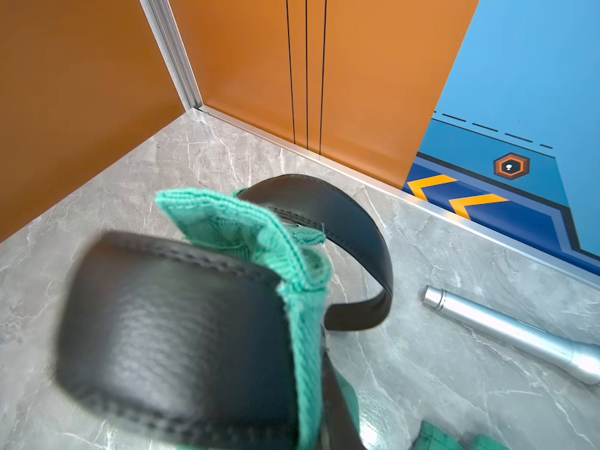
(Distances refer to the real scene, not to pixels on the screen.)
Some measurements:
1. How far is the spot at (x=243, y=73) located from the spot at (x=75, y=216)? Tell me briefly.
Around 44.1 centimeters, point to point.
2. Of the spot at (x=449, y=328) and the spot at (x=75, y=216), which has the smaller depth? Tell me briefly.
Should be the spot at (x=449, y=328).
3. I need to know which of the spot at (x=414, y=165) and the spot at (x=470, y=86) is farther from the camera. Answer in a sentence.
It would be the spot at (x=414, y=165).
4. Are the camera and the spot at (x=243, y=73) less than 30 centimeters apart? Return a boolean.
False
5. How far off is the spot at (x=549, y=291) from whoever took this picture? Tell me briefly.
Somewhere near 39.0 centimeters.
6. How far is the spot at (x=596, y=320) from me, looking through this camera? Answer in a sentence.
The camera is 36.5 centimeters from the spot at (x=596, y=320).
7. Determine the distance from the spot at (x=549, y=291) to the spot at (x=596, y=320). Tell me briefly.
Straight line: 6.0 centimeters.
